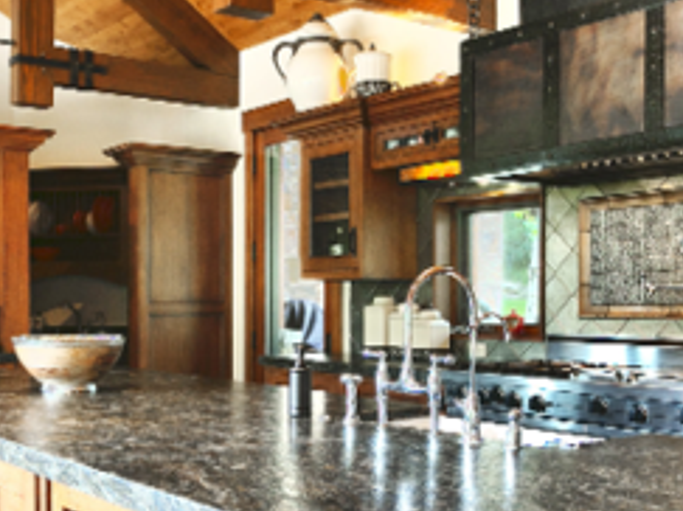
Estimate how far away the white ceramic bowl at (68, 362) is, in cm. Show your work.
Opposite edges: (11, 343), (125, 341)
Actual size ≈ 35.8 cm
Size in pixels = √((125 - 11)² + (343 - 341)²) = 114 px
Focal length ≈ 1000 px
Depth = focal length · actual size / size in pixels = 1000 · 35.8 / 114 = 314.0 cm
